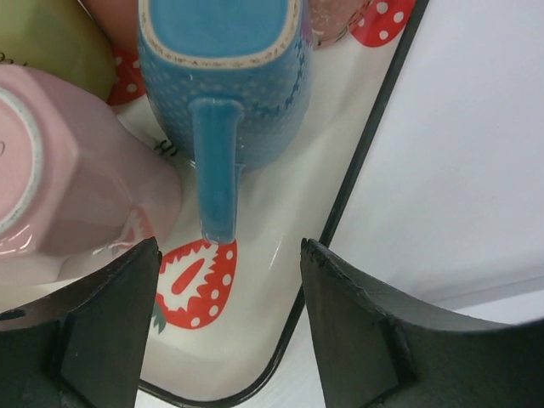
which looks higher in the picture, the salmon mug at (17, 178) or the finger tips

the salmon mug at (17, 178)

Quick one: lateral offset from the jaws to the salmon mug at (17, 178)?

0.06 metres to the left

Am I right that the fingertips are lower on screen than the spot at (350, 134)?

yes

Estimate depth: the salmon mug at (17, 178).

0.10 metres

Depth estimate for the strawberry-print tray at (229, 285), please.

0.21 metres

